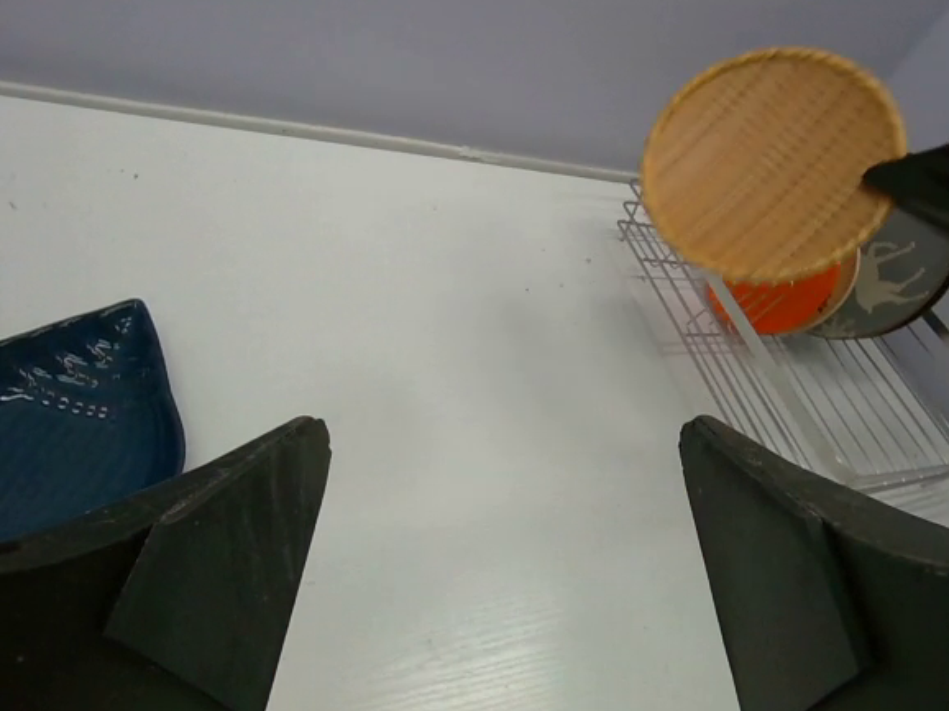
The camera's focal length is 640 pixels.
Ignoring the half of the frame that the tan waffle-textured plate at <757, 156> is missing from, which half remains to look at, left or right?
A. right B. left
A
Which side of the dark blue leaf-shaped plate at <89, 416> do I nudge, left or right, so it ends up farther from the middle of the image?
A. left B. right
B
